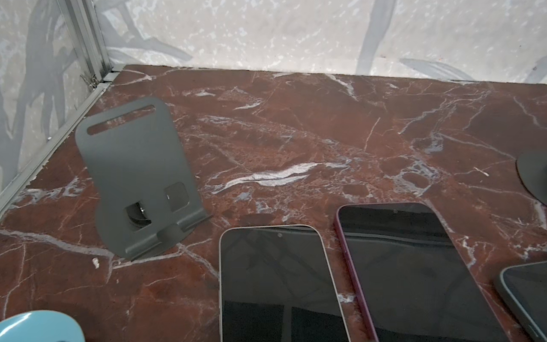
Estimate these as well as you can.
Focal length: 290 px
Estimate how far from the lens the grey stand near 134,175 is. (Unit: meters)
0.165 m.

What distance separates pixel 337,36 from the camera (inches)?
Pixel 337,36 sits about 16.4 in away.

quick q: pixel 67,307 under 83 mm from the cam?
No

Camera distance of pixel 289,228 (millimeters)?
It's about 211 mm away.

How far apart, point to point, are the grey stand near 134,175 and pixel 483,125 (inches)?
Approximately 13.5 in.

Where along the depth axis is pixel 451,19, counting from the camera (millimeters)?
409 mm from the camera.

